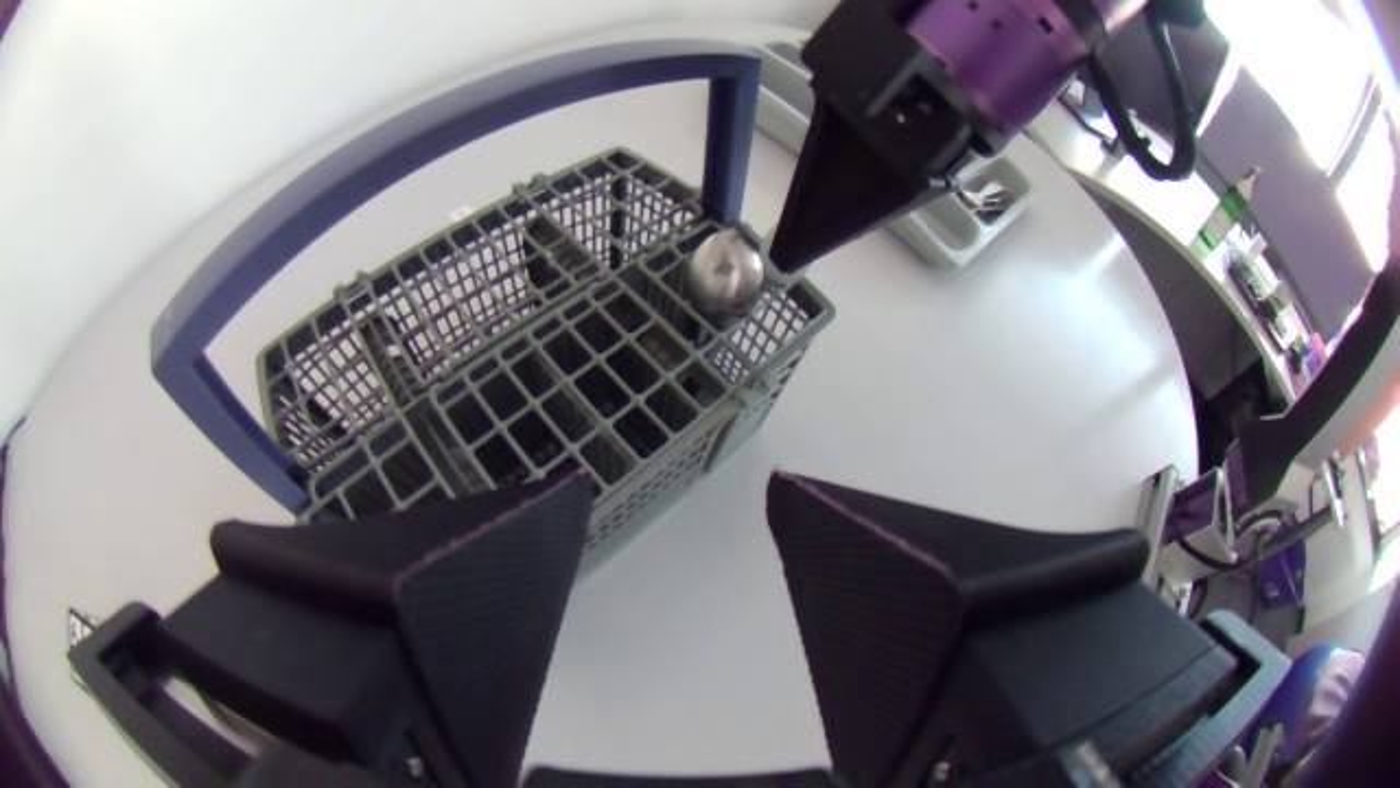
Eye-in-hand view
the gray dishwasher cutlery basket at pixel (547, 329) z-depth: 18.6 centimeters
